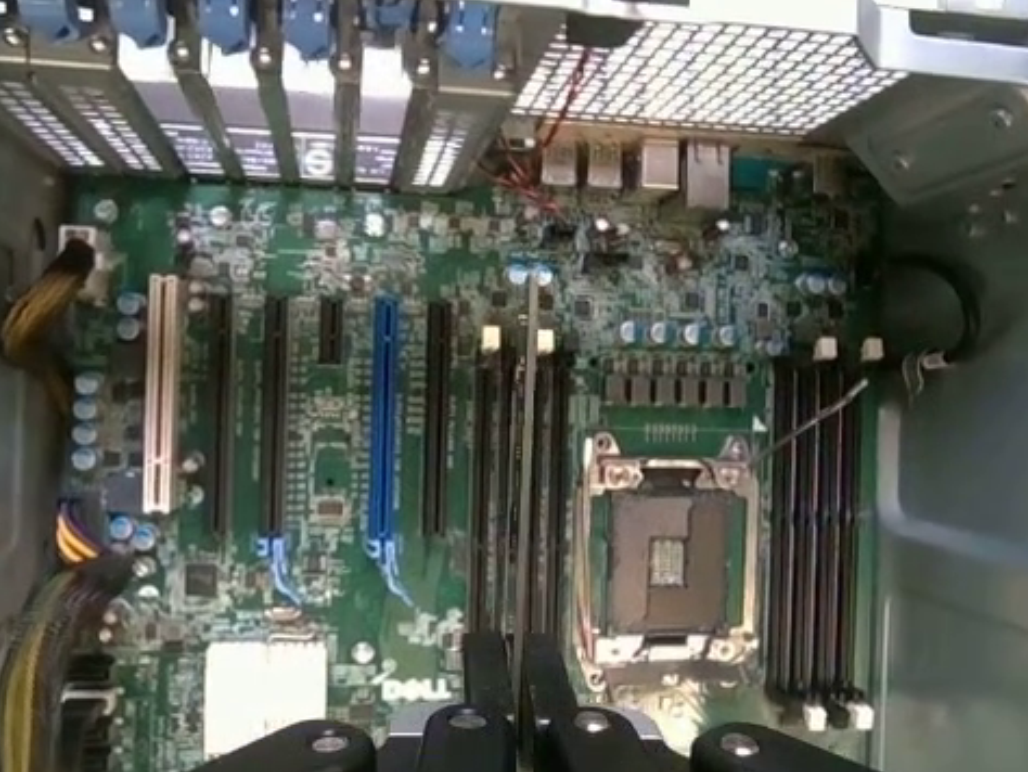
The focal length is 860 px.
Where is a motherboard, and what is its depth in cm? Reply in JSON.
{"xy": [382, 428], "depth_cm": 32.2}
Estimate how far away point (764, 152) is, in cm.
32.9
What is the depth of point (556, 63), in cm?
23.4
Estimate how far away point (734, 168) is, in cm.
33.8
